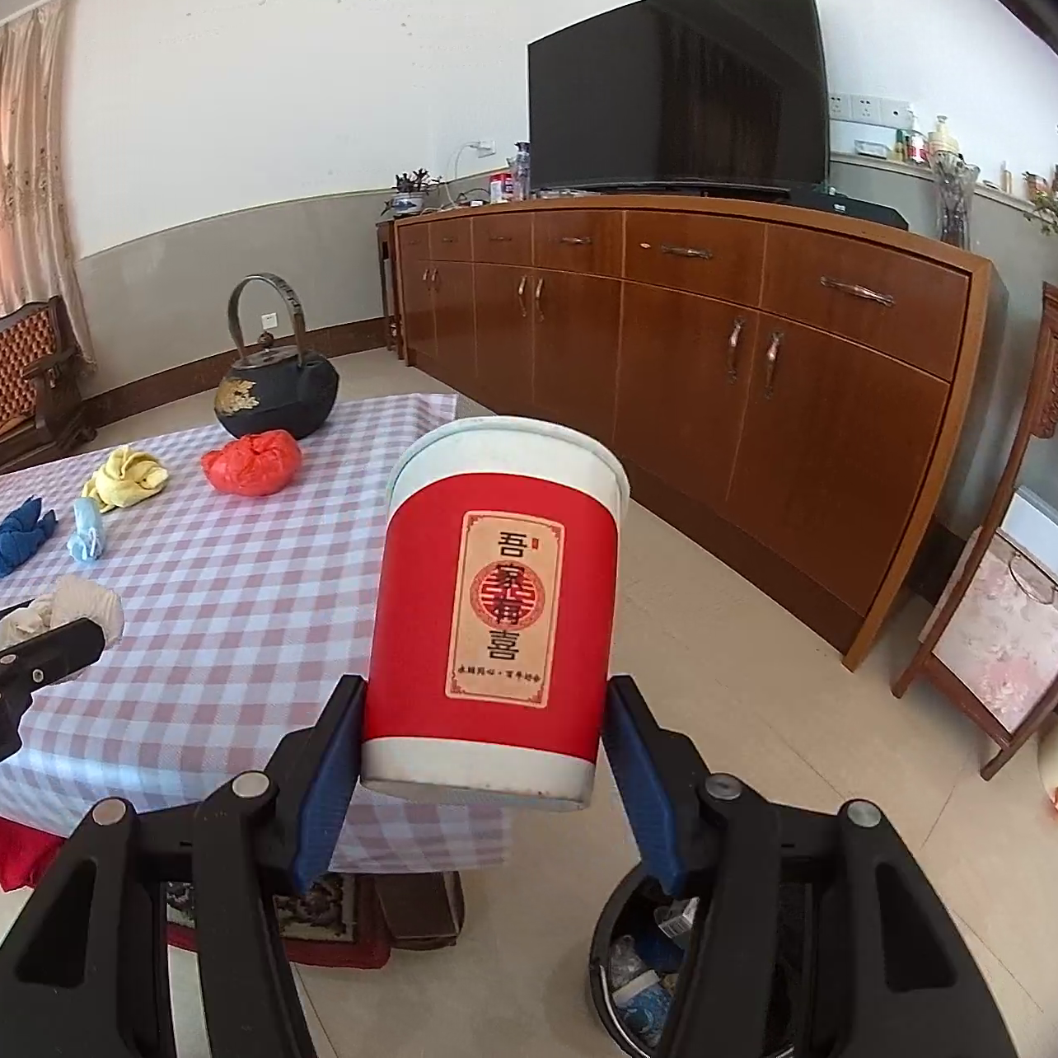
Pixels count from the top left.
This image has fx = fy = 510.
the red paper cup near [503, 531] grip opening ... 5.1 centimetres
